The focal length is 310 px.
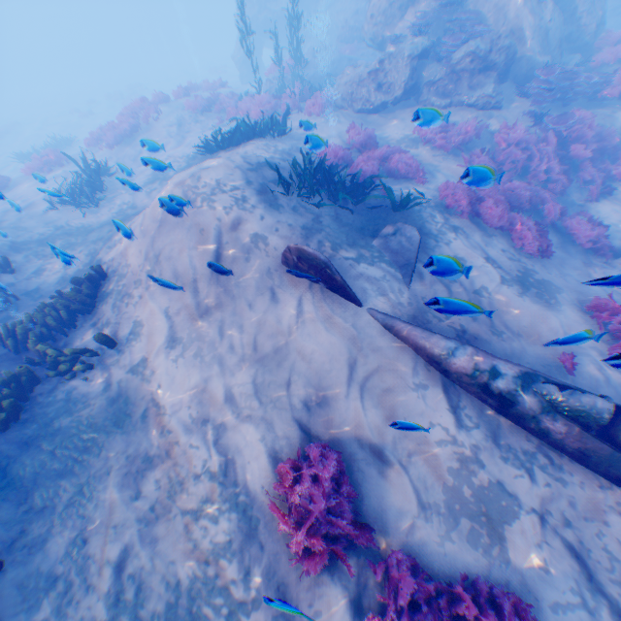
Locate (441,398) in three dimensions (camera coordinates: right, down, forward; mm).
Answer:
(2339, 1562, 5523)

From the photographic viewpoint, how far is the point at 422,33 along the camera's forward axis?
1255 centimetres

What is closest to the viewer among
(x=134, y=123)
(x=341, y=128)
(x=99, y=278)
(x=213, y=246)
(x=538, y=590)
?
(x=538, y=590)

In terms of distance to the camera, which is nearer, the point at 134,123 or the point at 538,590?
the point at 538,590

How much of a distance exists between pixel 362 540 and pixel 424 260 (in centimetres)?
557

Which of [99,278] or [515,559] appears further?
[99,278]

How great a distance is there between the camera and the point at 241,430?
5.22 meters

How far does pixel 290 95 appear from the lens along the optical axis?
16531 mm

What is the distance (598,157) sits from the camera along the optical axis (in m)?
11.3

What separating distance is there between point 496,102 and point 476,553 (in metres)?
14.2

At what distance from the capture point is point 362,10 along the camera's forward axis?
2112cm

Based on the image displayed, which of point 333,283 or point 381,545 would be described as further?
point 333,283

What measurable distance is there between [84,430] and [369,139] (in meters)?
12.4

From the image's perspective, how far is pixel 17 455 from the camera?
5.65 metres

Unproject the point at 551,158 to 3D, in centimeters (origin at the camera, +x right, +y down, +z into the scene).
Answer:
(818, -515, 1054)

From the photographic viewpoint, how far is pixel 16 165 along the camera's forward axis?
23922mm

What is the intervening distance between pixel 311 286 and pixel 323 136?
9.06 m

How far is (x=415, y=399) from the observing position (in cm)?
544

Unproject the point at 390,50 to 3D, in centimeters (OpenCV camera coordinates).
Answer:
(386, -1253, 1498)

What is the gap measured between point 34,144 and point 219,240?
34017mm

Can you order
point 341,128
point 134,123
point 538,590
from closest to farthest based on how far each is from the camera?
point 538,590, point 341,128, point 134,123

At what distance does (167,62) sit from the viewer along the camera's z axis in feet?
205

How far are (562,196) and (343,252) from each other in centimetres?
901
